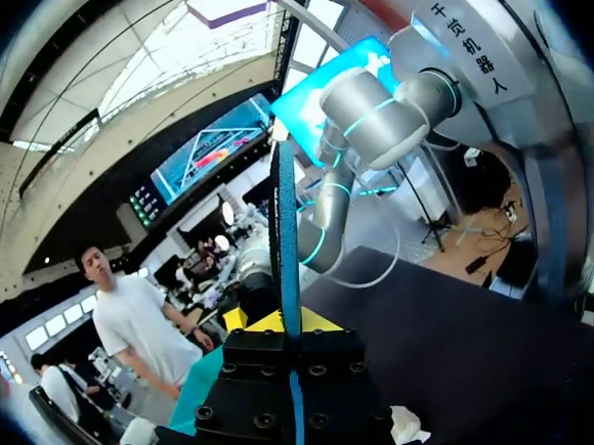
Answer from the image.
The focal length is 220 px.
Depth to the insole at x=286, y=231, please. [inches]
3.4
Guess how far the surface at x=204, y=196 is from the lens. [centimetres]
692.5
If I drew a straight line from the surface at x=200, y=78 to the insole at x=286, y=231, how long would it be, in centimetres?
631.8
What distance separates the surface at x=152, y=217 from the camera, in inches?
245.8
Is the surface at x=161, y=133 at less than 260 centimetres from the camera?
no
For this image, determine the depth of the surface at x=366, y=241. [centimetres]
283.7
